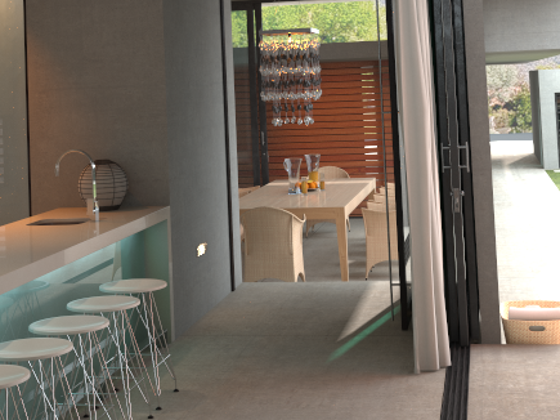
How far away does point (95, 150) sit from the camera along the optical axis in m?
7.90

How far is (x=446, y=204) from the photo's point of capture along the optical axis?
7483mm

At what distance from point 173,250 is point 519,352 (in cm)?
236

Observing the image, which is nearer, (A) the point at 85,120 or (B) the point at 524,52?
(A) the point at 85,120

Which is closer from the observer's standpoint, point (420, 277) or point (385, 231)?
point (420, 277)

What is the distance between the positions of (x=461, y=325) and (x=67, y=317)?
2.82 meters

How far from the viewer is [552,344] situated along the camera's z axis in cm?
750

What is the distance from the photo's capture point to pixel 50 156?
26.1ft

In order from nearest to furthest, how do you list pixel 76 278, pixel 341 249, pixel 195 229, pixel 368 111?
1. pixel 76 278
2. pixel 195 229
3. pixel 341 249
4. pixel 368 111

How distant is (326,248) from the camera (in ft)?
45.8

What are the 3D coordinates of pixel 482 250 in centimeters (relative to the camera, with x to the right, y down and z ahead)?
(130, 25, 752)

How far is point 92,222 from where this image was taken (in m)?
7.06

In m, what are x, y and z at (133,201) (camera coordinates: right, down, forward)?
(-1.01, -0.06, 7.89)

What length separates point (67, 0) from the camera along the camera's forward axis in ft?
25.6

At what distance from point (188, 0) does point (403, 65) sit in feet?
7.61

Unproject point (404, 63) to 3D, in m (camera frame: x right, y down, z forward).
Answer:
(0.74, -0.86, 6.70)

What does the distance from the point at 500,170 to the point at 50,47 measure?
84.3ft

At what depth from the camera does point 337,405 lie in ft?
20.6

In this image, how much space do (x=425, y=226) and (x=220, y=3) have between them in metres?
3.45

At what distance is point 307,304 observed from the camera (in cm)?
899

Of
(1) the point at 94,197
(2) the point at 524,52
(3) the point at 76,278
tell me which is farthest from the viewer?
(2) the point at 524,52

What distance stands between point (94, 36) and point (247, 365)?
246cm

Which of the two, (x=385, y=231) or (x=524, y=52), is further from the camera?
(x=524, y=52)
